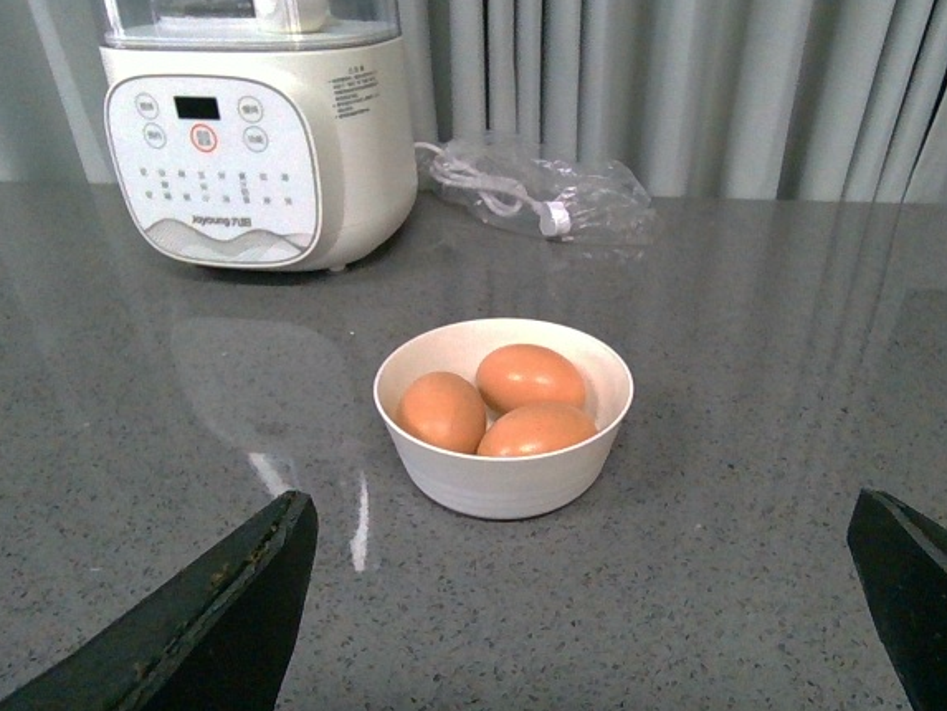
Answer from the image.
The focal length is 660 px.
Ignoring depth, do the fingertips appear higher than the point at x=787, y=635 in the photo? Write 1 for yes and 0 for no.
1
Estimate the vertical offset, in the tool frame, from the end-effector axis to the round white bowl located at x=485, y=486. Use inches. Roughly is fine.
down: 4 inches
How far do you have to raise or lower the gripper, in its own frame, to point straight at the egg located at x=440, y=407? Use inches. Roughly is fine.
down: 4 inches
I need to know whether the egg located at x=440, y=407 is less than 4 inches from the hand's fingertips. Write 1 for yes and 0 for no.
0
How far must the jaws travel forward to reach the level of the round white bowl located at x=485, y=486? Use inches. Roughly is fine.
5 inches
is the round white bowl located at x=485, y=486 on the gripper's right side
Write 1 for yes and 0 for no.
0
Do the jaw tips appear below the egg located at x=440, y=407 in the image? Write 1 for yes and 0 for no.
1
